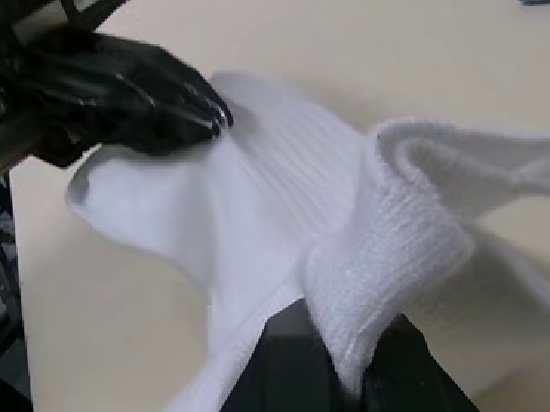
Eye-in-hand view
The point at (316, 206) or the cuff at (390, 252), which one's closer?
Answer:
The cuff at (390, 252)
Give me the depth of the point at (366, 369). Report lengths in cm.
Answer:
About 6.8 centimeters
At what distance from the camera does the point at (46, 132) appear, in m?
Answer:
About 0.205 meters
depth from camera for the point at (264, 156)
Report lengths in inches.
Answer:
About 6.5 inches
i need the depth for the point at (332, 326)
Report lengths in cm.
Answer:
About 7.1 centimeters
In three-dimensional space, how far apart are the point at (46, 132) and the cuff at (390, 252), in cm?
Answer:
About 16.7 centimeters
